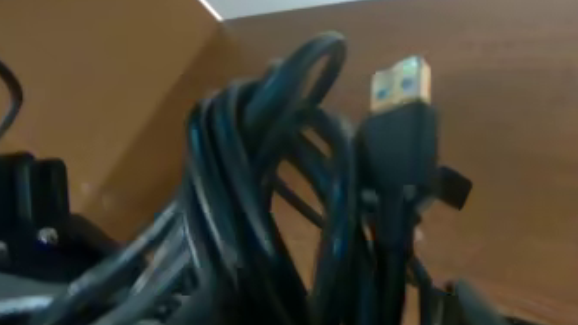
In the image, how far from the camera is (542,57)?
554mm

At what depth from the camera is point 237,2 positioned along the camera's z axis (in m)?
1.056

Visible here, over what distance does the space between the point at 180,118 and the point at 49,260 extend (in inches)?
30.86

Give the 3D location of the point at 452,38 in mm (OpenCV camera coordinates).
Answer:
(200, -151, 661)

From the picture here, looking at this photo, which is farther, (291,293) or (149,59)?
(149,59)

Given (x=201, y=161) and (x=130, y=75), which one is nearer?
(x=201, y=161)

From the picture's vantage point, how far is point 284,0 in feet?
3.173

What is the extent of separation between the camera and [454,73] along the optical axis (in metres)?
0.627

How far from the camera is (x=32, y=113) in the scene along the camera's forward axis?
0.933 m

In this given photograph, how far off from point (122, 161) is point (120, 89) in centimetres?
12.9

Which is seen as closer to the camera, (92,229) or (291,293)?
(291,293)

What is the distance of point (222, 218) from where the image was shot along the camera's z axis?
0.108 m

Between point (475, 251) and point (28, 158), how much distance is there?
0.371m

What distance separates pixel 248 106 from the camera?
0.403 feet

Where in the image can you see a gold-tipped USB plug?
[397,82]

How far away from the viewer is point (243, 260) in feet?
0.347

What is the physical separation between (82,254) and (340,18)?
0.705m

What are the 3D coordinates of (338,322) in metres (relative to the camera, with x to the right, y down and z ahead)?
(0.009, 0.028, 0.103)
